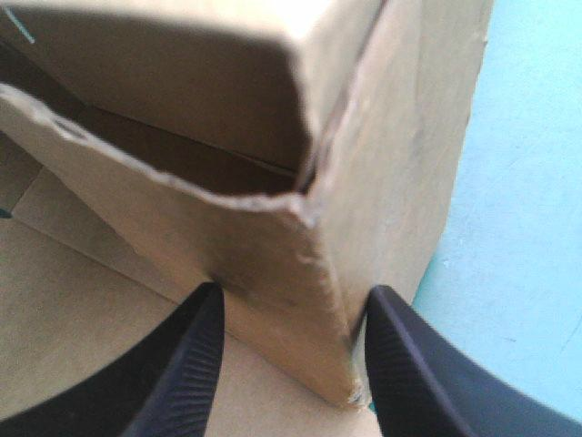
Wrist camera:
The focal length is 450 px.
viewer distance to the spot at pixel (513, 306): 23.1 centimeters
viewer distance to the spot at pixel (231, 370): 23.5 centimeters
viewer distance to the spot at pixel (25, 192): 33.7 centimeters
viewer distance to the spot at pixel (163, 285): 27.6 centimeters
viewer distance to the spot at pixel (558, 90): 30.1 centimeters
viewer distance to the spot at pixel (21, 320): 28.2 centimeters
